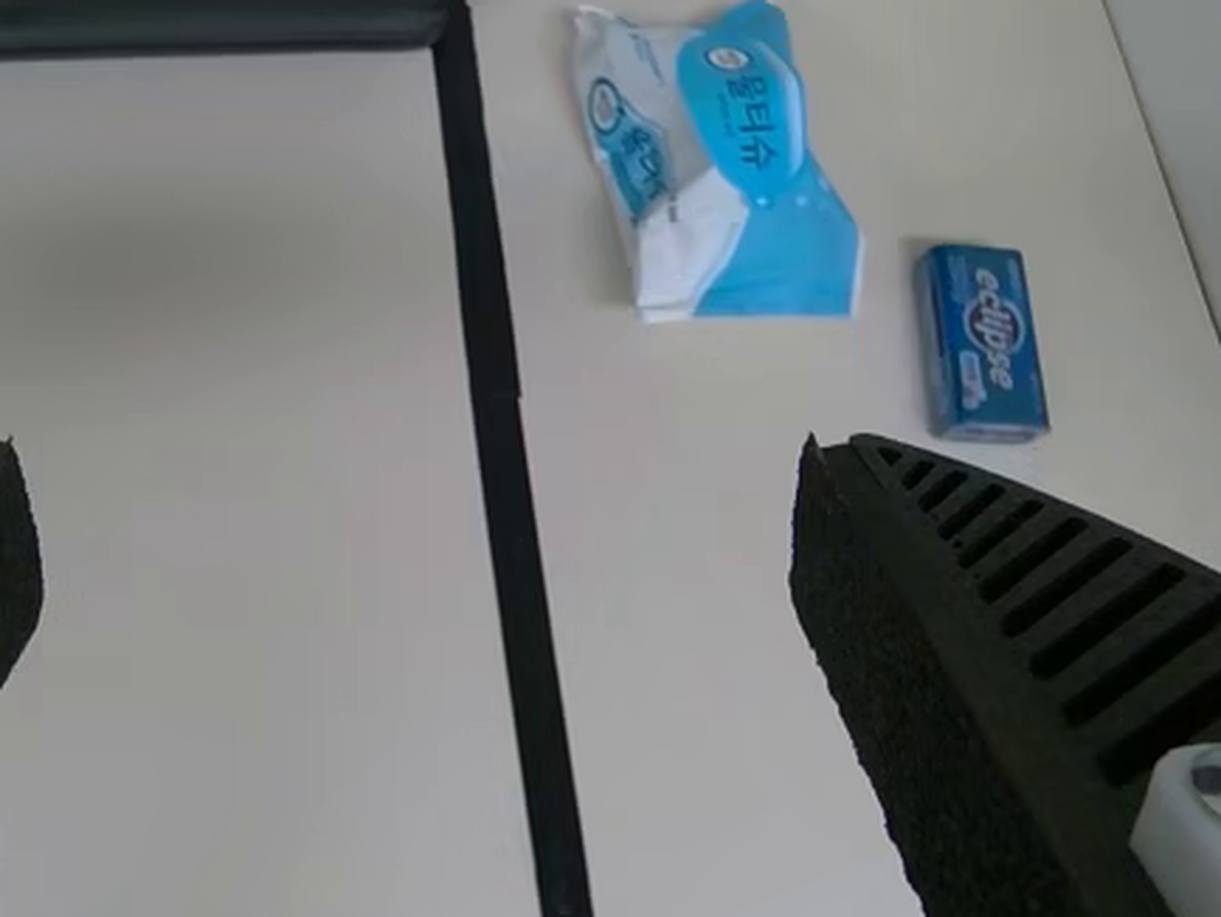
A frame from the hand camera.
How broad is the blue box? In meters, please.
0.042
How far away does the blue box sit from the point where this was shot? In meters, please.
0.430
